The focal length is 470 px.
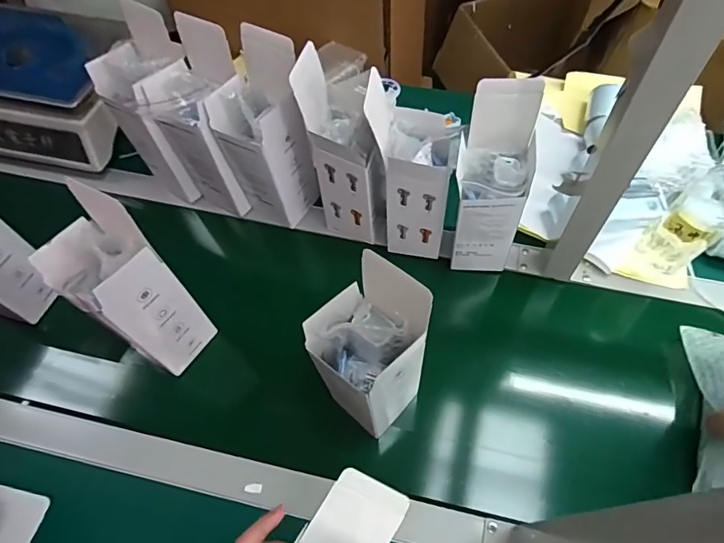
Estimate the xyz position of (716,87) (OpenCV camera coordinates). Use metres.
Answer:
(0.884, -0.460, 1.095)

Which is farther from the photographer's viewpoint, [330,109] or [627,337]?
[627,337]

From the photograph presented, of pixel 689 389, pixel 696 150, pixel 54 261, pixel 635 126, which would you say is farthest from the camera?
pixel 696 150

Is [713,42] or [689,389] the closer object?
[713,42]

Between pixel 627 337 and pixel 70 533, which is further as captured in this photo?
pixel 627 337

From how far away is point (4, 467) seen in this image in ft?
1.81

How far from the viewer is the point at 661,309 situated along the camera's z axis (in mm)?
659

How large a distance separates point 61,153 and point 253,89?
1.131 ft

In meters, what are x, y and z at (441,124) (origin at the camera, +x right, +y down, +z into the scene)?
(0.090, -0.165, 0.520)

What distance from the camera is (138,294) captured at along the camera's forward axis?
1.533 feet

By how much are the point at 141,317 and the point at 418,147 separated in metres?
0.33

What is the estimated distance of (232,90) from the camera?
0.55m

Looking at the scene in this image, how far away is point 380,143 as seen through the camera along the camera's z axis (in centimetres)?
48.5

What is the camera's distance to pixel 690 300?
0.58 meters

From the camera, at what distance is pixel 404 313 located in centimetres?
40.1

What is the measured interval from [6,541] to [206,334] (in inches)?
10.51

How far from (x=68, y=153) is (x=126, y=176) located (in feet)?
0.25

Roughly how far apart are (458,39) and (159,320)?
1.33 metres

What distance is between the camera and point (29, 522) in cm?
50.8

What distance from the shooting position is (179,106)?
1.826 ft

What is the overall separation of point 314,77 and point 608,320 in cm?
57.8

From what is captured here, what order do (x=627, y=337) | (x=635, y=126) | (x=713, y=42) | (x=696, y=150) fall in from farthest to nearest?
(x=627, y=337) → (x=696, y=150) → (x=635, y=126) → (x=713, y=42)

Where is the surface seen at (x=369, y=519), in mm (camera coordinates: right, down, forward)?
(7, 214, 405)
